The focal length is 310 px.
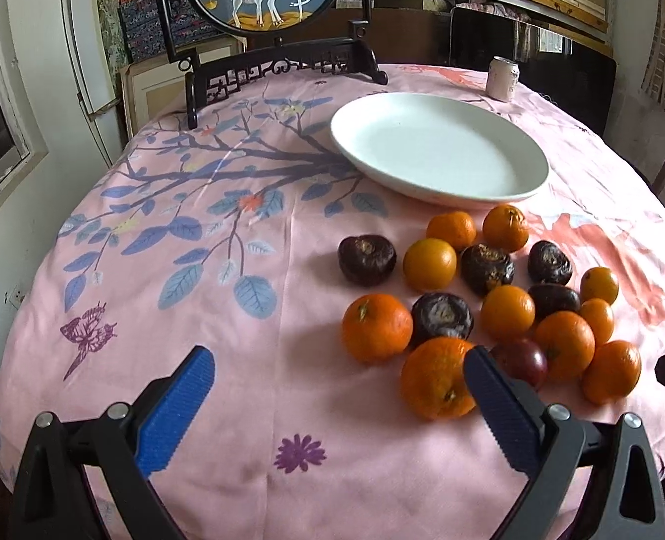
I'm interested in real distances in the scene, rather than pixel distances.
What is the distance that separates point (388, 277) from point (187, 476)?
0.18 metres

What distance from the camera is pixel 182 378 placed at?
8.9 cm

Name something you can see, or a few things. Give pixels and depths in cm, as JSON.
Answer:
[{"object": "large empty white plate", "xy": [441, 149], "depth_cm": 32.1}]

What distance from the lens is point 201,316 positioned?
0.644ft

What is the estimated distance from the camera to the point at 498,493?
0.11 meters

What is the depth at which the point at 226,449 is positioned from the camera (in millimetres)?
138

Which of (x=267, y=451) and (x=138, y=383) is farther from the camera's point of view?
(x=138, y=383)

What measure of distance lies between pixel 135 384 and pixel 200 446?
0.07m

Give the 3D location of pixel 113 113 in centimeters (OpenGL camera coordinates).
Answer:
(-106.8, 74.5, -104.1)

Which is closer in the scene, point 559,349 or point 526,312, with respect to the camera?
point 559,349

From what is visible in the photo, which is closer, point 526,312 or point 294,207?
point 526,312

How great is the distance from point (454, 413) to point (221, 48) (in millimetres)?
1376

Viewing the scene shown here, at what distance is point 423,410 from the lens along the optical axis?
136 mm

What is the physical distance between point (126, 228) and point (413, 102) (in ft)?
1.31

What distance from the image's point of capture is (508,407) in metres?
0.07

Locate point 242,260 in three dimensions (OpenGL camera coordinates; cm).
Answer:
(-7.0, 0.7, -22.9)

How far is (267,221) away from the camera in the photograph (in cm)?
25.7

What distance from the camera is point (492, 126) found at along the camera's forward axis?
13.34 inches
